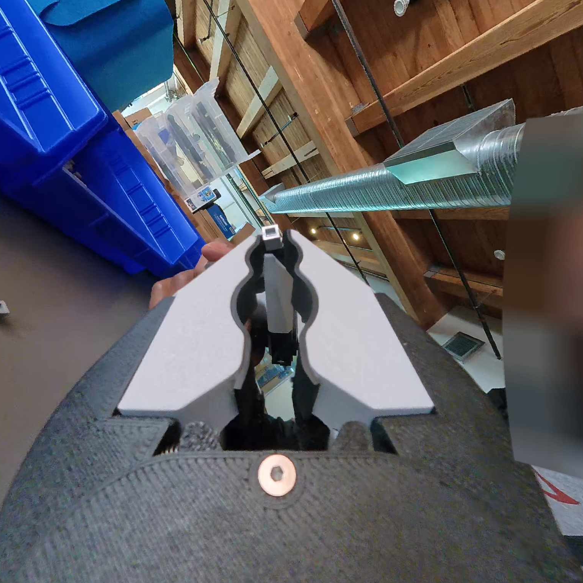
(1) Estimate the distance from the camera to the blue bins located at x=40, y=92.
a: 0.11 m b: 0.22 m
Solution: b
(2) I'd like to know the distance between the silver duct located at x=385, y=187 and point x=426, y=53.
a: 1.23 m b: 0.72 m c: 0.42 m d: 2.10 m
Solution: a
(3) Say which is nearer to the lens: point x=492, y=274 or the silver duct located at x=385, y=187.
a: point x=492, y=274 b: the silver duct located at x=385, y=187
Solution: b
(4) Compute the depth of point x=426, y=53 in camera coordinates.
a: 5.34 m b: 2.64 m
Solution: b
